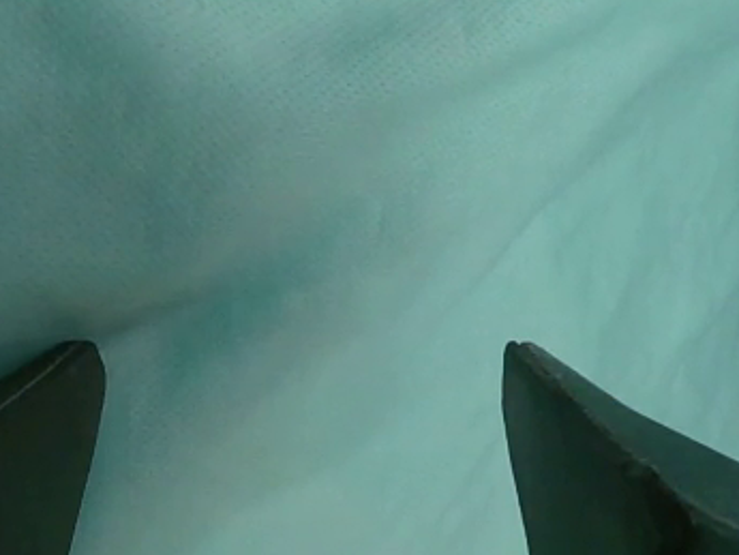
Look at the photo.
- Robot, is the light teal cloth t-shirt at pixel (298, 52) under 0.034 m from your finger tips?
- no
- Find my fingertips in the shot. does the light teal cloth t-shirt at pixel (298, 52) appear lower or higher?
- higher
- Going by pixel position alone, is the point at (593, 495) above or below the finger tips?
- below
